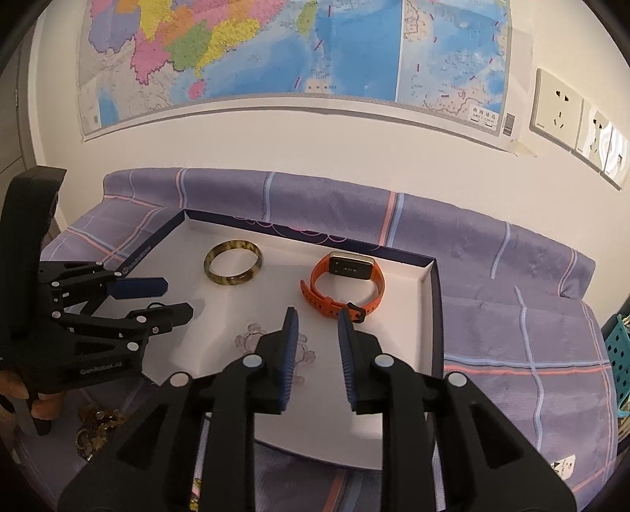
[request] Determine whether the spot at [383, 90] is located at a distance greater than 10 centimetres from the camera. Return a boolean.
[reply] True
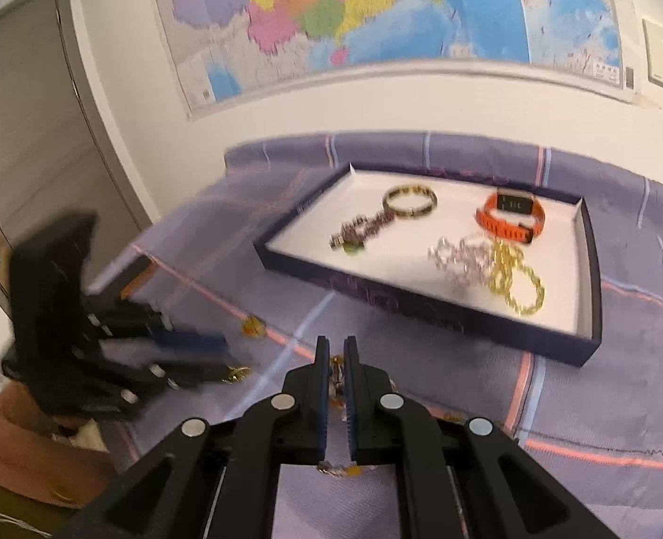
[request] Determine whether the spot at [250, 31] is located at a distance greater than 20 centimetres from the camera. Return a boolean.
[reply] True
